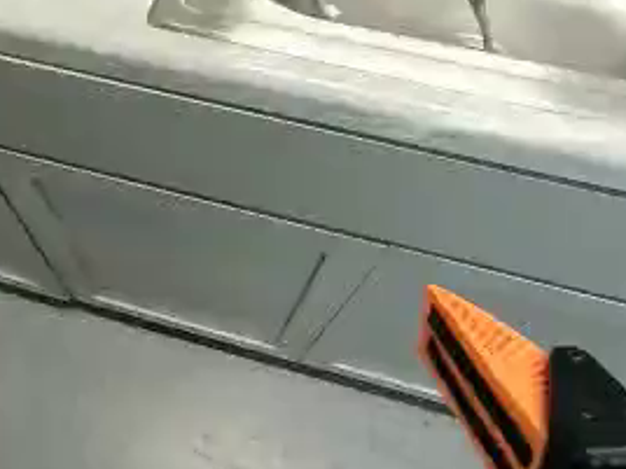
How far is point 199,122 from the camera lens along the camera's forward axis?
43.3 cm

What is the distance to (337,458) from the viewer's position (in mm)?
1140

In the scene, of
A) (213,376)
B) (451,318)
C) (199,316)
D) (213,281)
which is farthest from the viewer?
(213,376)

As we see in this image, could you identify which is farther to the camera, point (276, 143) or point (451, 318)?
point (276, 143)

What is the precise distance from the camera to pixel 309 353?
3.428 feet

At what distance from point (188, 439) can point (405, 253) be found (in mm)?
716

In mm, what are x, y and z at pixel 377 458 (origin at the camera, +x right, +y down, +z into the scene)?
(111, 421, 1156)

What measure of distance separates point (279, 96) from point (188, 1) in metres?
0.106

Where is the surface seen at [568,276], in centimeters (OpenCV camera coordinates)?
(22.3, 3.5, 56.6)

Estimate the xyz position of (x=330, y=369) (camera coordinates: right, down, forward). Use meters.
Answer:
(0.025, 0.248, 1.094)

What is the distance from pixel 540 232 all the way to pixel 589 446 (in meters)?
0.398

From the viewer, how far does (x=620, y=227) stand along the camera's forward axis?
47.4 cm

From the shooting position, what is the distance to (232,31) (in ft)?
1.303

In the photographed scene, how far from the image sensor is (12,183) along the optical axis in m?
0.612

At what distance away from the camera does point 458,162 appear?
1.408 ft

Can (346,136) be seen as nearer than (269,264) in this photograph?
Yes

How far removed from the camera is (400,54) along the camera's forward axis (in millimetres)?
412

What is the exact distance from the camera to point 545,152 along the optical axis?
0.412 m

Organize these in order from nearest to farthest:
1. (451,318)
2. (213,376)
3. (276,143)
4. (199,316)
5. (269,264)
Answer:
(451,318) < (276,143) < (269,264) < (199,316) < (213,376)

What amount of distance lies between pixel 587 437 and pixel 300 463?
1.072 metres

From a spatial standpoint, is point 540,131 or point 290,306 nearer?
point 540,131

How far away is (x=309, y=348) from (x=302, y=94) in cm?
68.7

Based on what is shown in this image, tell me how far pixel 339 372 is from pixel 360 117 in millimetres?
760
